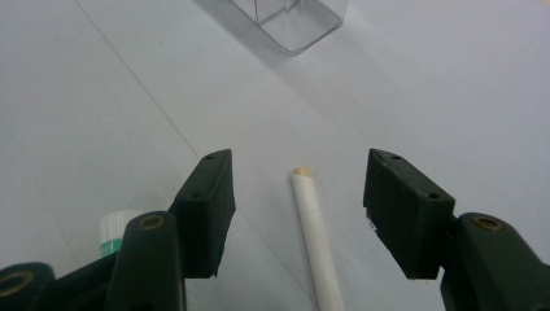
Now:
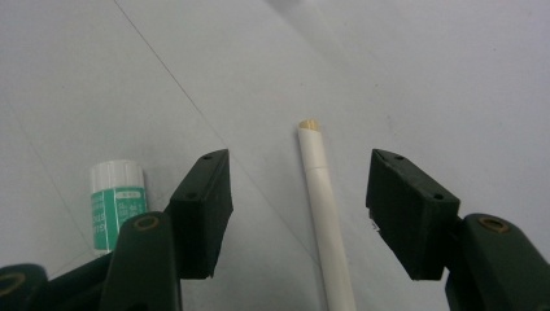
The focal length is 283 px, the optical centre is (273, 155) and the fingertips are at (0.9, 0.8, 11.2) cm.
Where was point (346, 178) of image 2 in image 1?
[338, 217]
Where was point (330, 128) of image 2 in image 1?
[321, 174]
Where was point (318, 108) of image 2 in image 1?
[310, 155]
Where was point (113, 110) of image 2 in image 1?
[120, 161]
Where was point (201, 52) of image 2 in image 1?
[202, 105]
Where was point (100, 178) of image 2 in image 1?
[109, 228]
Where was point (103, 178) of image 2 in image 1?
[112, 228]
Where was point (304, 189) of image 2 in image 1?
[299, 232]
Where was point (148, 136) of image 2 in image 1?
[153, 185]
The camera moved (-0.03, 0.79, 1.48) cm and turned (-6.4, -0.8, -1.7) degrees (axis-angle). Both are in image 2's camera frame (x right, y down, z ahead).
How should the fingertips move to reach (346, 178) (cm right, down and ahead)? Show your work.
Match in image 1: (338, 217)
Lens distortion: small
Corrected for the turn = (338, 217) rotated by (6.4, 0.8, 1.7) degrees = (340, 187)
Shift in y = 187 − 178 = 9 px, too small to triangulate
Depth ≈ 15.7 cm
Right of the camera = (x − centre x) × depth ÷ focal length = (346 − 273) × 15.7 ÷ 283 = 4.0 cm
Down from the camera = (y − centre y) × depth ÷ focal length = (178 − 155) × 15.7 ÷ 283 = 1.3 cm
Offset = (right, down, depth) − fingertips = (4.0, 1.3, 15.7) − (0.9, 0.8, 11.2) = (3.1, 0.5, 4.5) cm
Between the fingers? no
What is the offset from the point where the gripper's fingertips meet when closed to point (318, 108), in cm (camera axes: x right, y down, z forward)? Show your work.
Match in image 1: (310, 155)
Lens distortion: small
Corrected for the turn = (310, 155) rotated by (6.4, 0.8, 1.7) degrees = (315, 124)
Shift in y = 124 − 108 = 16 px
Pixels from centre = 124 − 155 = -31 px
Depth = (focal length × move down − pixels from centre × move ahead) ÷ shift = (283 × 0.79 − (-31) × 1.48) ÷ 16 = (223.57 − (-45.88)) ÷ 16 = 269.45 ÷ 16 = 16.8 cm
Right of the camera = (x − centre x) × depth ÷ focal length = (318 − 273) × 16.8 ÷ 283 = 2.7 cm
Down from the camera = (y − centre y) × depth ÷ focal length = (108 − 155) × 16.8 ÷ 283 = -2.8 cm
Offset = (right, down, depth) − fingertips = (2.7, -2.8, 16.8) − (0.9, 0.8, 11.2) = (1.8, -3.6, 5.6) cm
Between the fingers? no
